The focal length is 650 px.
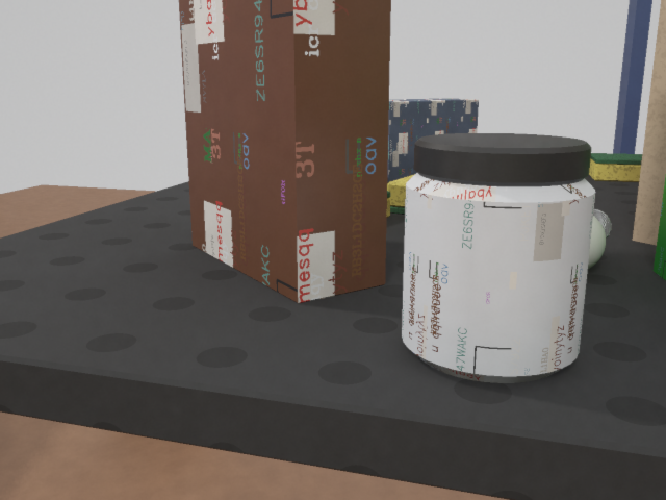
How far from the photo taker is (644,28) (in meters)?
2.049

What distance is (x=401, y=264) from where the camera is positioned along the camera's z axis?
448mm

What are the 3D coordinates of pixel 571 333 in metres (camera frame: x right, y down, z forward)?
(0.100, 0.035, 0.273)

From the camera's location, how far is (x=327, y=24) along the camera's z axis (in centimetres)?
34.1

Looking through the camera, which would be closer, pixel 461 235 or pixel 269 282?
pixel 461 235

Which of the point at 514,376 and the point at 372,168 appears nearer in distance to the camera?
the point at 514,376

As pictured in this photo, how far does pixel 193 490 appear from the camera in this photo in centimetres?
158.2

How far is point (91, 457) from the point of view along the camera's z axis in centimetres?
171.7

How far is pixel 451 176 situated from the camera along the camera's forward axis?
259 millimetres

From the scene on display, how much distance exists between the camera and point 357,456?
0.258 m

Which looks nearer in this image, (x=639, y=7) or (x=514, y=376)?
(x=514, y=376)

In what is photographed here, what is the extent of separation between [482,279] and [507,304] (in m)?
0.014

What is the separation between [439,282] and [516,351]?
0.041m

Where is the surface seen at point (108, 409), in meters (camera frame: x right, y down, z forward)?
(-0.099, 0.071, 0.289)

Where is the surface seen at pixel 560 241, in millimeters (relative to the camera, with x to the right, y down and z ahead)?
(89, -3, 255)

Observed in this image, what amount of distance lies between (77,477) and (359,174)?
1.545 meters

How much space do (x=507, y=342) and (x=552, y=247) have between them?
0.137 feet

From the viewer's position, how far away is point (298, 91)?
340 mm

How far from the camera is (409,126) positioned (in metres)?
0.796

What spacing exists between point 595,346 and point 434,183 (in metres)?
0.119

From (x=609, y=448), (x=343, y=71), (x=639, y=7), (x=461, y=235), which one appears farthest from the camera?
(x=639, y=7)

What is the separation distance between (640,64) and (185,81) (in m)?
2.000

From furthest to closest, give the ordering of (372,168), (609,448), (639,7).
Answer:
(639,7) → (372,168) → (609,448)
